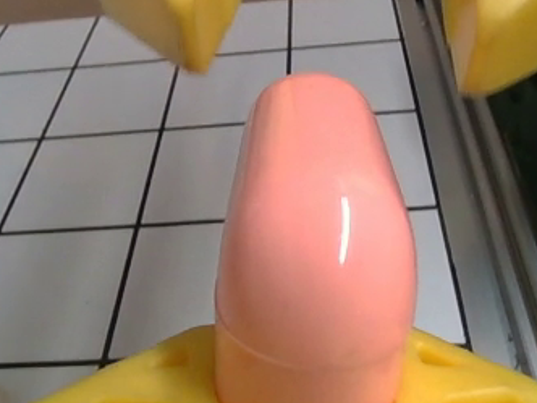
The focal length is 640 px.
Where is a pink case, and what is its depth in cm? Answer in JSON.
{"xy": [316, 274], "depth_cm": 6.0}
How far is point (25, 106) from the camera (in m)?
0.554
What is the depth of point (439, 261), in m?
0.380
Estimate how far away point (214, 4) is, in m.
0.104
